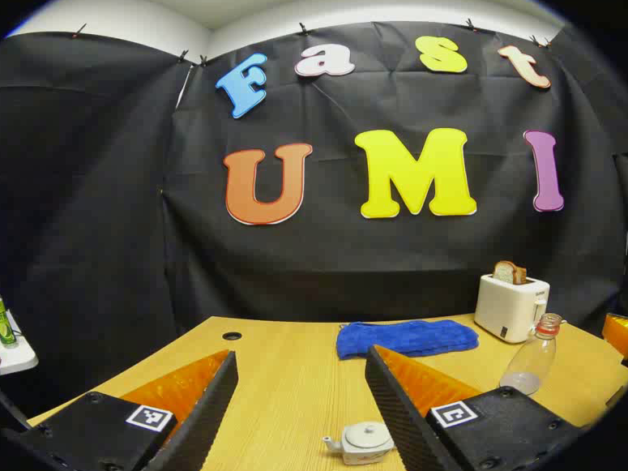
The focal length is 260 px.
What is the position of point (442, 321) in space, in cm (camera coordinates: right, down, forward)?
(33.7, 24.7, 57.8)

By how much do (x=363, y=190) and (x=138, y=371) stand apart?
75.1 centimetres

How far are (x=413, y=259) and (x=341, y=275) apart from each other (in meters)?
0.210

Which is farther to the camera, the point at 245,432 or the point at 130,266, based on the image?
the point at 130,266

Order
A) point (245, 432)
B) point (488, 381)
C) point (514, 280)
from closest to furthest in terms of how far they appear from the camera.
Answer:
point (245, 432), point (488, 381), point (514, 280)

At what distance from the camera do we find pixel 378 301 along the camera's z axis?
2.327 ft

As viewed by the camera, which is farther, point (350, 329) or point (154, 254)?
point (154, 254)

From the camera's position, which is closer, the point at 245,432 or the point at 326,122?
the point at 245,432

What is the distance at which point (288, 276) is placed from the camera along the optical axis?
750 millimetres

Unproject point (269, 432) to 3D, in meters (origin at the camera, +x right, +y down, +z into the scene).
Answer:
(-0.058, 0.307, 0.254)

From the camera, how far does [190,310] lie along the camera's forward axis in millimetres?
811

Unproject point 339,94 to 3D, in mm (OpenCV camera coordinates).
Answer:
(86, -522, 727)

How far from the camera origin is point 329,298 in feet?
2.413

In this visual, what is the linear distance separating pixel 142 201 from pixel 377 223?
0.772m

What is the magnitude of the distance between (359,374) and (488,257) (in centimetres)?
52.2

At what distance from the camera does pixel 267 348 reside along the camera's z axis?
53.6cm

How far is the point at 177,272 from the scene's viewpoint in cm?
81.2

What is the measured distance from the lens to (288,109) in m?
0.791

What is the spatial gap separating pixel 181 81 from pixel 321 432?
4.445 ft

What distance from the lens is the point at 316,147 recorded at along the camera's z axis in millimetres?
751

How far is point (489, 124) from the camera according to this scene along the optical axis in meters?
0.605

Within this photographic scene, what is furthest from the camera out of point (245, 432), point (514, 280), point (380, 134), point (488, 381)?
point (380, 134)

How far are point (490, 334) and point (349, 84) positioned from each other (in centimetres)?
93.3
